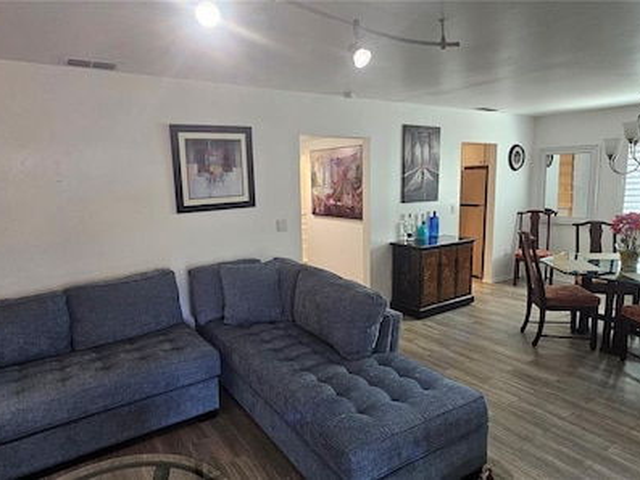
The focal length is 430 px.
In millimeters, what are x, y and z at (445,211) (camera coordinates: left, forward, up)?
(-1580, 5405, 356)

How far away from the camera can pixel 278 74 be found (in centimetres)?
321

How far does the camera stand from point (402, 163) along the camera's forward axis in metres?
4.84

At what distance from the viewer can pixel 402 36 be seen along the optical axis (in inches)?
92.5

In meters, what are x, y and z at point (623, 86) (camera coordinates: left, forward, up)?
(-2.76, 3.94, 1.40)

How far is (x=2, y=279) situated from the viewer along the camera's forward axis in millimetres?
2802

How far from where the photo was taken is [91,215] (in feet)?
10.0

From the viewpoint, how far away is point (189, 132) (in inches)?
132

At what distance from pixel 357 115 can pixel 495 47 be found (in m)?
1.89

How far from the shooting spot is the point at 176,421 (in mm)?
2613

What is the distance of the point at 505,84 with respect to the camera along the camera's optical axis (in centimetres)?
377

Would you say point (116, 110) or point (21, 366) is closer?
point (21, 366)

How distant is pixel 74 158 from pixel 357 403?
2.48 m

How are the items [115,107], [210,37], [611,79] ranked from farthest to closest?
[611,79] > [115,107] > [210,37]

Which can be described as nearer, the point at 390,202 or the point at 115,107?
the point at 115,107

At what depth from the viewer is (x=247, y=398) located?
2.71 m

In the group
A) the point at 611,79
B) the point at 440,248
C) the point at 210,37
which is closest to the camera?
the point at 210,37

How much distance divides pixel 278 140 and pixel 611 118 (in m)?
4.39

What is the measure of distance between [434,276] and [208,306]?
2.53 metres

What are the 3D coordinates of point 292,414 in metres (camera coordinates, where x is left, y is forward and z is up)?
(0.14, 2.16, -0.89)

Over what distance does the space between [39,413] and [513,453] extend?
254 centimetres

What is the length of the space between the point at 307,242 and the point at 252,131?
2808mm

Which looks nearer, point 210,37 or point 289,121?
point 210,37
